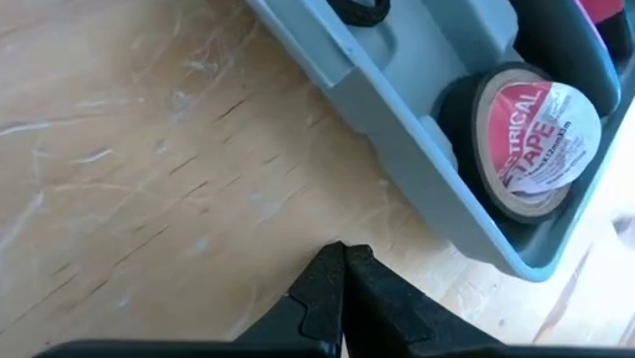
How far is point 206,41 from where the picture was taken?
0.312 ft

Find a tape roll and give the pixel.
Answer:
[536,134]

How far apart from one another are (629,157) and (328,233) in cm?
14.0

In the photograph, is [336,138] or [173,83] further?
[336,138]

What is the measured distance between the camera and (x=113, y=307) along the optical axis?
0.263ft

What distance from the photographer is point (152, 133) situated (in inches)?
3.38

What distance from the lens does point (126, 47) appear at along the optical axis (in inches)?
3.29

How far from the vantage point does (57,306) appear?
0.246 ft

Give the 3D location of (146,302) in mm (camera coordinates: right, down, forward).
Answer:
(-37, 27, 84)

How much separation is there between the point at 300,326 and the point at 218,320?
38mm

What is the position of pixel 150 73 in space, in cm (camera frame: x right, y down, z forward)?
(-3.7, -2.3, 8.6)

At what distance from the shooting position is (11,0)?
0.074m

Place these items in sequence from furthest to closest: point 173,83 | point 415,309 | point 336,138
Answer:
point 336,138 > point 173,83 > point 415,309

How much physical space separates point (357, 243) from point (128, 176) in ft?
0.200

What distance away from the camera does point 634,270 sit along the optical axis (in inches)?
6.58

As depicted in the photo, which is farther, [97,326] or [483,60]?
[483,60]

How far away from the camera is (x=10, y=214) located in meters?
0.072

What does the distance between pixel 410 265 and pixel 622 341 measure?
0.111m
